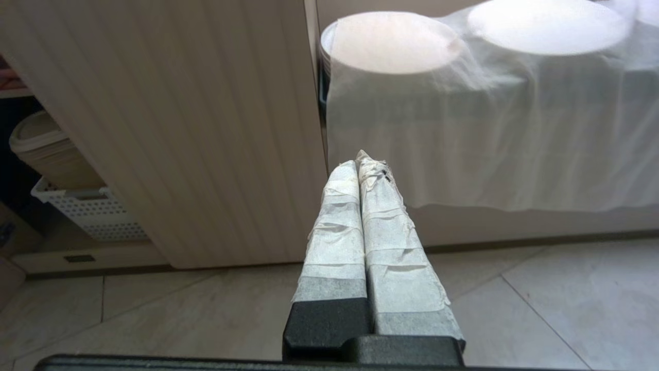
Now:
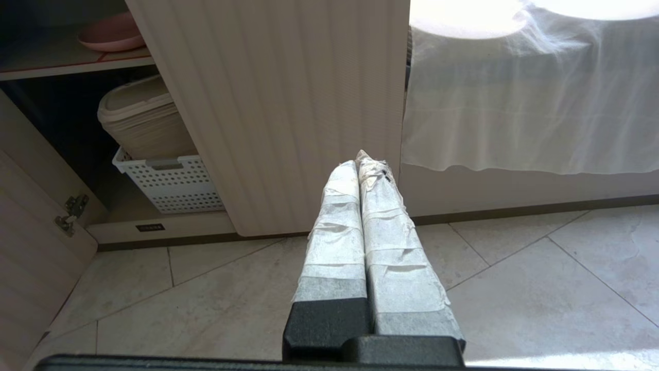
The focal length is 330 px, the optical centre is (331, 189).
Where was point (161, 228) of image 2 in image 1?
[91, 258]
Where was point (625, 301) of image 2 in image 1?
[575, 352]
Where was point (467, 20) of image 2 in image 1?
[394, 50]
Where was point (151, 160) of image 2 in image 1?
[73, 190]
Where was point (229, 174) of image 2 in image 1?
[149, 209]
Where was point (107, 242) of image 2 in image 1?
[36, 272]
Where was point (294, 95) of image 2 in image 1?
[201, 132]
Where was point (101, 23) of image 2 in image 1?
hidden
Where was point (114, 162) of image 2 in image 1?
[33, 192]
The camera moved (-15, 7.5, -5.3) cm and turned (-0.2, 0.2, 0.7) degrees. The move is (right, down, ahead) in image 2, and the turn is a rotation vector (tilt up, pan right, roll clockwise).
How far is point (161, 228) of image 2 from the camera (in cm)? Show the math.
In image 1: (91, 258)
Lens distortion: small
With the camera's turn undone = (91, 258) rotated by (0.2, -0.2, -0.7) degrees = (90, 260)
Parallax in x = 90 − 161 = -71 px
Pixels from centre = 90 − 331 = -241 px
Depth = (focal length × move right − pixels from centre × move ahead) / parallax = (330 × (-15) − (-241) × (-5.3)) / (-71) = (-4950 − 1277.3) / (-71) = -6227.3 / (-71) = 87.7 cm
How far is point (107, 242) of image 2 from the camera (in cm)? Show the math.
In image 1: (36, 272)
Lens distortion: small
With the camera's turn undone = (36, 272) rotated by (0.2, -0.2, -0.7) degrees = (35, 275)
Parallax in x = 35 − 107 = -72 px
Pixels from centre = 35 − 331 = -296 px
Depth = (focal length × move right − pixels from centre × move ahead) / parallax = (330 × (-15) − (-296) × (-5.3)) / (-72) = (-4950 − 1568.8) / (-72) = -6518.8 / (-72) = 90.5 cm
